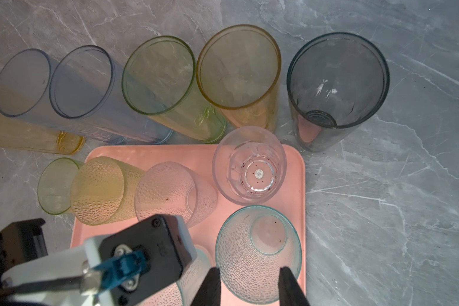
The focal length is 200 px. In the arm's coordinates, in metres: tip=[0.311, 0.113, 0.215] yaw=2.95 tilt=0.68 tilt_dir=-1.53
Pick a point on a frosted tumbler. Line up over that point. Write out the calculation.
Frosted tumbler: pixel (258, 245)
Going straight down, the gripper lands at: (272, 245)
Gap right in the image ≈ -0.013 m
Gap up in the image ≈ -0.001 m
Image right, in the arm's axes = (cos(yaw), sin(yaw)) = (cos(2.95), sin(2.95)) = (-0.982, 0.190)
Image up, in the arm's axes = (-sin(yaw), cos(yaw)) = (-0.190, -0.982)
Move = gap right * image right + gap up * image up = -0.013 * (-0.982, 0.190) + (-0.001) * (-0.190, -0.982) = (0.013, -0.001) m
Target = tip + move = (0.311, 0.113) + (0.013, -0.001) = (0.324, 0.112) m
Length of the move = sqrt(0.013^2 + (-0.001)^2) = 0.013 m
Lined up before moving (within 0.02 m)? 0.013 < 0.02, so yes
